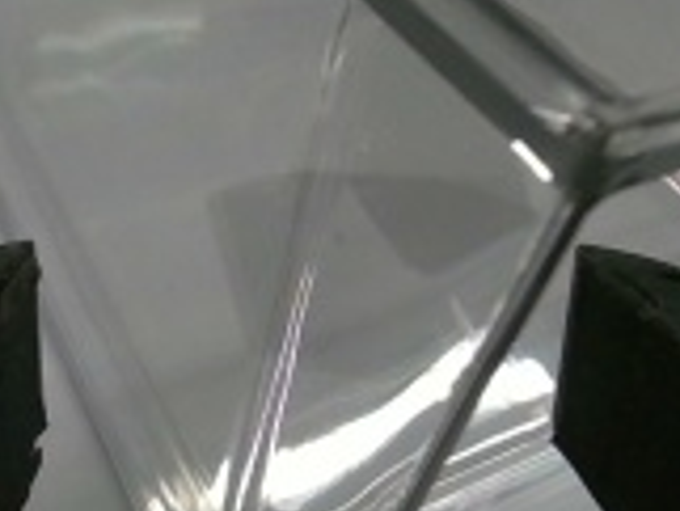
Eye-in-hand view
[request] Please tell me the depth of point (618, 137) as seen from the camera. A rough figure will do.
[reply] 4 cm
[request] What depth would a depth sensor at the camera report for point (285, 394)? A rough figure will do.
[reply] 9 cm
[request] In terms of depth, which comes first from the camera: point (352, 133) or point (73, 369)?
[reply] point (352, 133)
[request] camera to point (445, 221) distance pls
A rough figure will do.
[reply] 6 cm
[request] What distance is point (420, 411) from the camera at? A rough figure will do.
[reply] 6 cm
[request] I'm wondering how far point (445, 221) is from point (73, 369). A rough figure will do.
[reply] 12 cm
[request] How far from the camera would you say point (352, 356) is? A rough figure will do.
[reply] 7 cm
